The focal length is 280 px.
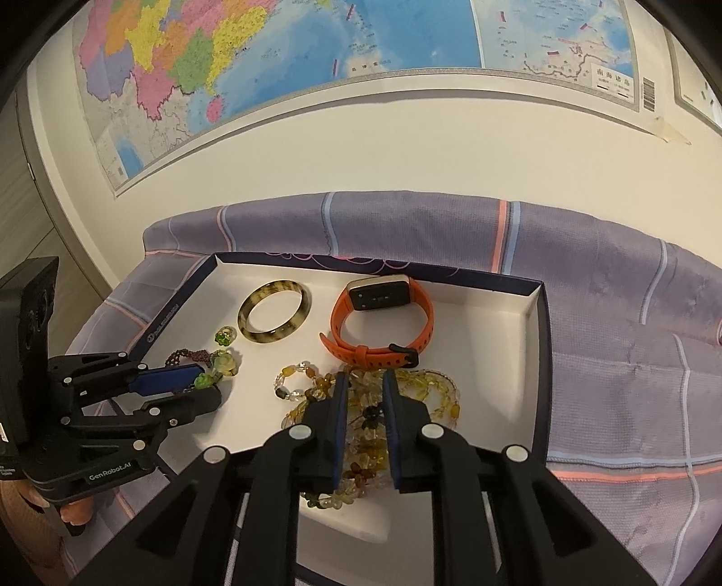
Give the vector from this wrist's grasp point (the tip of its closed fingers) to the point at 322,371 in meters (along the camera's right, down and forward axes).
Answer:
(-0.027, 0.001, 0.042)

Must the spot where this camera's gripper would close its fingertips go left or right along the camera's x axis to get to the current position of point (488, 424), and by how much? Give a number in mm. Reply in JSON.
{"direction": "right", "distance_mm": 66}

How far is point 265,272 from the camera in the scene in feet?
0.796

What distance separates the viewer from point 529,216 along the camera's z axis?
0.606 feet

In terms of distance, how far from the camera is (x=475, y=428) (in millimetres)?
129

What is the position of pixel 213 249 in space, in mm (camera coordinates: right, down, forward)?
(-224, -95, 365)

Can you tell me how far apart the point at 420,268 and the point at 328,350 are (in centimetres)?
8.1

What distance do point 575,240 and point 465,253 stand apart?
101 mm

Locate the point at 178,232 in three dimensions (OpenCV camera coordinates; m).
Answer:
(-0.315, -0.137, 0.384)

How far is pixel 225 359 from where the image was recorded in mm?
183

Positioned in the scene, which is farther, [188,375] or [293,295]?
[293,295]

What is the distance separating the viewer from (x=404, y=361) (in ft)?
0.507

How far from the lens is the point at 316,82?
0.176 m

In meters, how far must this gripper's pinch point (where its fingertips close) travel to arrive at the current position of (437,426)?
0.055

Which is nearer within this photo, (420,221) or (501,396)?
(501,396)

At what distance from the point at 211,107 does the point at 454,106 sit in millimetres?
264

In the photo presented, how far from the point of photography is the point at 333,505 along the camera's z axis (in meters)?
0.106

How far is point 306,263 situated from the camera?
219 mm

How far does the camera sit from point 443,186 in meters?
0.217

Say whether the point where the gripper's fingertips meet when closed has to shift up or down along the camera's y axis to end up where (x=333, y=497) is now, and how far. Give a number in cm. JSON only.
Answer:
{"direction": "down", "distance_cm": 5.0}

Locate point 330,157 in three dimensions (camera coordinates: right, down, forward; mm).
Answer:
(-31, -149, 236)

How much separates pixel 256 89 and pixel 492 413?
1.093 feet

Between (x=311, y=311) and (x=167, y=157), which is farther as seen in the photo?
(x=167, y=157)

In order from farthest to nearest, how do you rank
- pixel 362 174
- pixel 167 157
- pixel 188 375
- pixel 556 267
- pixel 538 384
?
pixel 167 157 > pixel 362 174 > pixel 556 267 > pixel 188 375 > pixel 538 384

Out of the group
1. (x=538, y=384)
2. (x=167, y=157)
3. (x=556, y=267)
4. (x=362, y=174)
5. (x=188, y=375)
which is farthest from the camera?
(x=167, y=157)

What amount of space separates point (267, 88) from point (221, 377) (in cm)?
26.5

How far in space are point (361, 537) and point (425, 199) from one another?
0.806 feet
